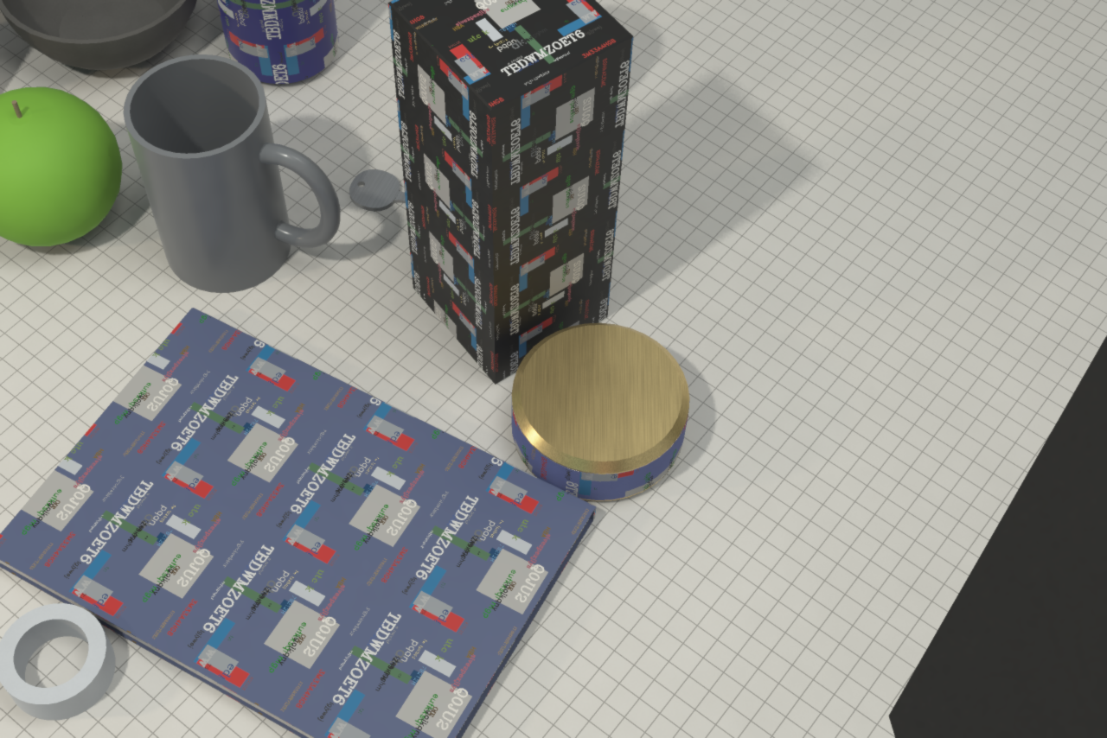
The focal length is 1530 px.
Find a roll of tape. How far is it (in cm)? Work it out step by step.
Position in the image: (41, 633)
Edges: (23, 615), (89, 707)
Apparent span = sqrt((89 - 23)**2 + (707 - 615)**2) = 113 px
Physical span ~ 5.0 cm
Depth = focal length * physical span / apparent span = 1530 * 5.0 / 113 = 67.7 cm
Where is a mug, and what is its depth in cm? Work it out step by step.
Position in the image: (224, 187)
Edges: (154, 68), (278, 269)
Apparent span = sqrt((278 - 154)**2 + (269 - 68)**2) = 236 px
Physical span ~ 12.1 cm
Depth = focal length * physical span / apparent span = 1530 * 12.1 / 236 = 78.4 cm
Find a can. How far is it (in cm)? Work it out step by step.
Position in the image: (599, 410)
Edges: (511, 412), (688, 412)
Apparent span = 688 - 511 = 177 px
Physical span ~ 8.4 cm
Depth = focal length * physical span / apparent span = 1530 * 8.4 / 177 = 72.6 cm
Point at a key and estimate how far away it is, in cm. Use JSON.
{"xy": [375, 190], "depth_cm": 83.4}
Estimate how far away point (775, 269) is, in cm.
81.5
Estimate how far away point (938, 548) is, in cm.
72.6
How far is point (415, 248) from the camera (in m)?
0.766
